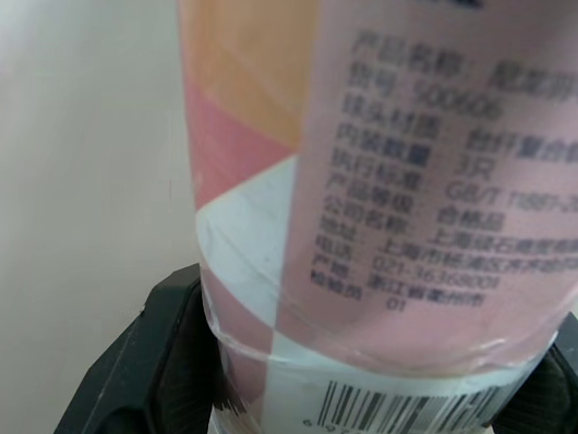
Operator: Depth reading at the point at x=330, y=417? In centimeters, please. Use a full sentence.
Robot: From the look of it, the point at x=330, y=417 is 5.7 cm from the camera.
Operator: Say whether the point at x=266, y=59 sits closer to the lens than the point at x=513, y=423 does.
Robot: Yes
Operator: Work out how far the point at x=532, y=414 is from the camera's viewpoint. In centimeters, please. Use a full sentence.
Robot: Relative to the camera, the point at x=532, y=414 sits at a depth of 6.5 cm.
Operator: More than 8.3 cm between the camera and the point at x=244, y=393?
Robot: No
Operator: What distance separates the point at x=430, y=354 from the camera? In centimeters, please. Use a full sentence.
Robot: The depth at the point at x=430, y=354 is 5.1 cm.
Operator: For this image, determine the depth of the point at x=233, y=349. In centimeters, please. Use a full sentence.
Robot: The point at x=233, y=349 is at a depth of 6.0 cm.
